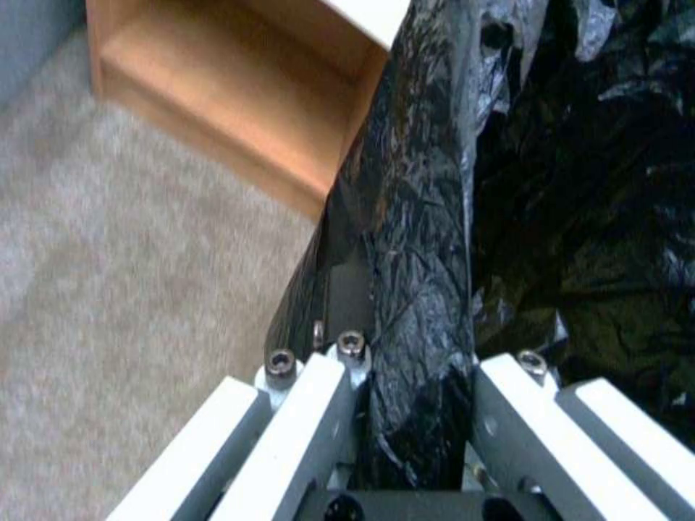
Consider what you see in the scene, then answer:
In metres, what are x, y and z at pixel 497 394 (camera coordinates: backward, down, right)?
(-0.076, 0.022, 0.032)

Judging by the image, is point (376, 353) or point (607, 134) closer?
point (376, 353)

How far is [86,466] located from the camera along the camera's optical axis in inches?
13.94

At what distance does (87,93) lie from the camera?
21.11 inches

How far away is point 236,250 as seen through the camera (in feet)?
1.768

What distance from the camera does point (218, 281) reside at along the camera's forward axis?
1.652ft

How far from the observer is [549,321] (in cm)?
21.8

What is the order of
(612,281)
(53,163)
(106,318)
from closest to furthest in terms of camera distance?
(612,281), (106,318), (53,163)

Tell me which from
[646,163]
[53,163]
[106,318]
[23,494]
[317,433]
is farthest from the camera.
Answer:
[53,163]

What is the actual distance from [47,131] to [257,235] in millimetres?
299

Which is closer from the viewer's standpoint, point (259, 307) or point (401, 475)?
point (401, 475)

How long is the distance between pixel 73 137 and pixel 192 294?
0.243m

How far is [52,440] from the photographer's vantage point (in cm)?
35.0

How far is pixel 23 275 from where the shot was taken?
398 mm

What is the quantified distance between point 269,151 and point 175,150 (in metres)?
0.151

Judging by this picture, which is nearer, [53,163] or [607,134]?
[607,134]

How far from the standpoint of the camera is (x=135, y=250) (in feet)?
1.536

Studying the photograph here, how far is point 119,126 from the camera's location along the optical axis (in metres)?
0.538

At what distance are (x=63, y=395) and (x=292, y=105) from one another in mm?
462

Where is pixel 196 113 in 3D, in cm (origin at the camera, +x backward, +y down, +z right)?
(-53.5, -16.6, -22.9)

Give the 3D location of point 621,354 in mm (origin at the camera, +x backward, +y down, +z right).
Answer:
(-204, 41, 159)

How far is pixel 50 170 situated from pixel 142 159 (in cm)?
11.1

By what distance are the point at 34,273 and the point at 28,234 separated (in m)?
0.041
